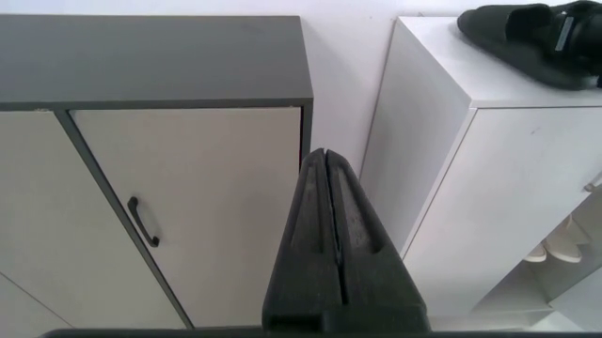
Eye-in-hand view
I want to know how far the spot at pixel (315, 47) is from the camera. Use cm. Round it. Around 54 cm.
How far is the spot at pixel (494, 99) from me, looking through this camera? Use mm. Around 329 mm.
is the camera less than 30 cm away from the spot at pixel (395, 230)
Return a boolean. False
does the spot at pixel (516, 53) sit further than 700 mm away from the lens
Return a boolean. False
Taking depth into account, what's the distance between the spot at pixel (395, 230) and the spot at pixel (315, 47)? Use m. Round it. Straight line: 0.35 m.
